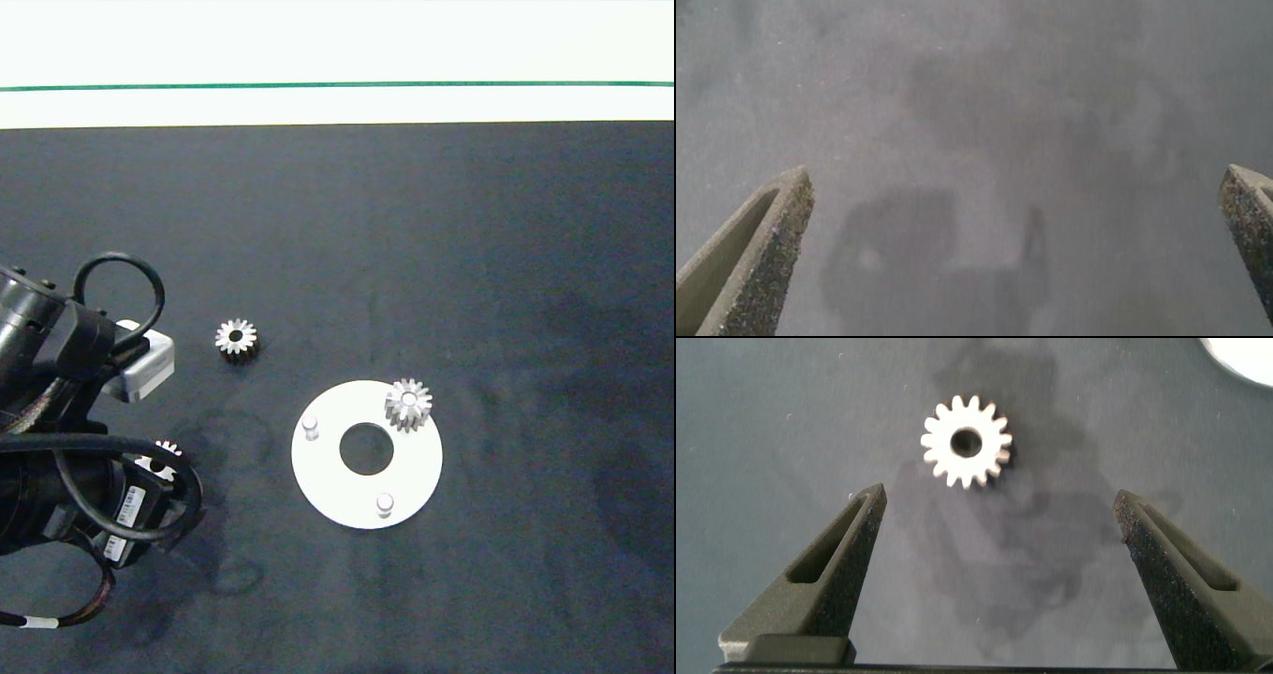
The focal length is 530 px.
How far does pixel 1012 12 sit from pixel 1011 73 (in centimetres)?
3.7

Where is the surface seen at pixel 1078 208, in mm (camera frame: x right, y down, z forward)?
(64, 25, 322)

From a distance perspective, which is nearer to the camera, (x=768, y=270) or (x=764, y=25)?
(x=768, y=270)

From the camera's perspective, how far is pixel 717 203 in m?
0.298

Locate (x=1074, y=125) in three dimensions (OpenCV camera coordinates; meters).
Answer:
(0.060, -0.025, 0.323)

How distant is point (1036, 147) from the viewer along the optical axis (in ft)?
1.051

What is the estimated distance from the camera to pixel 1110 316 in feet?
1.055

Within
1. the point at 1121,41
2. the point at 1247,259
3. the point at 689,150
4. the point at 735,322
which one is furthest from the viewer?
the point at 1121,41

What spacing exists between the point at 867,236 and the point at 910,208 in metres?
0.030

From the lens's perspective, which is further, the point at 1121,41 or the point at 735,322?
the point at 1121,41

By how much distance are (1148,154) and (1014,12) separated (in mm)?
119

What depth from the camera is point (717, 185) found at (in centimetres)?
29.8

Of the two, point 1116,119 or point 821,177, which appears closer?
point 821,177

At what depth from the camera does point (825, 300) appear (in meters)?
0.303

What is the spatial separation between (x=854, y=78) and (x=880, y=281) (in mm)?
120

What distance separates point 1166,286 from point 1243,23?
0.562 ft

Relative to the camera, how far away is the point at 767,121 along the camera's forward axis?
0.994ft

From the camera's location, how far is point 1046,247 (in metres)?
0.319

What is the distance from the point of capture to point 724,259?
94 mm

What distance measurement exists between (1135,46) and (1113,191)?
90 mm

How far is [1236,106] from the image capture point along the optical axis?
0.335m

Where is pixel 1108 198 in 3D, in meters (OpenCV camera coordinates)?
(0.082, 0.019, 0.324)

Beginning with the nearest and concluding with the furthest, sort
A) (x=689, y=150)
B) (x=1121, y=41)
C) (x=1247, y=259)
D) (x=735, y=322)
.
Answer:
(x=735, y=322) → (x=1247, y=259) → (x=689, y=150) → (x=1121, y=41)
